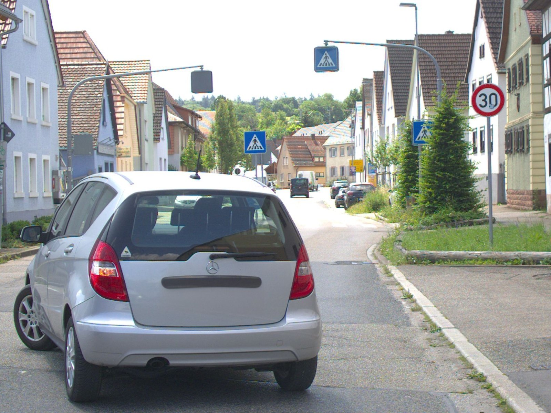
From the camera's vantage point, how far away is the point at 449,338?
38.3 feet

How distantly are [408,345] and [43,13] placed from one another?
31.7 m

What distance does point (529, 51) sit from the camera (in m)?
47.2

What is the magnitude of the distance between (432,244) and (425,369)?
13.7 metres

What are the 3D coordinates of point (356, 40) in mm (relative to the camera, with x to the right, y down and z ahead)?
(2703, -5480, 39236)

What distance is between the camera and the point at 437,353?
1068 centimetres

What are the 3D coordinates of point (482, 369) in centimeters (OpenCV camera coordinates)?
(168, 131, 956)

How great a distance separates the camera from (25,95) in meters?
38.5

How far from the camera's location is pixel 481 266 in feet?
65.7

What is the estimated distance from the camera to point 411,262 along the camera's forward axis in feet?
68.6

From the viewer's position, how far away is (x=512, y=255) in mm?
19547

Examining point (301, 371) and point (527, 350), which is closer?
point (301, 371)

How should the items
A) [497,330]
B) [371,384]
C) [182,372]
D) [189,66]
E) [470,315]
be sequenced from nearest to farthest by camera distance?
[182,372], [371,384], [497,330], [470,315], [189,66]

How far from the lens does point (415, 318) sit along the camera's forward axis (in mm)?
13384

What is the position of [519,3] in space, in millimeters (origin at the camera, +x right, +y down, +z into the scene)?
(10225, -8455, 49336)

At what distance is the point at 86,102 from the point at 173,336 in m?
44.8

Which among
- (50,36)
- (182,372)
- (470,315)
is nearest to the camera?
(182,372)

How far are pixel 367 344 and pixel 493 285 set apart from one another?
586 centimetres

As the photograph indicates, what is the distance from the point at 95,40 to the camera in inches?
2388

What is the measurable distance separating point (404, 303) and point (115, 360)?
26.0 feet

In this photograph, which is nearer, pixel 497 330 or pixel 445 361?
pixel 445 361

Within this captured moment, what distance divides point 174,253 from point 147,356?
696 millimetres

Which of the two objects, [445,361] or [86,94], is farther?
[86,94]
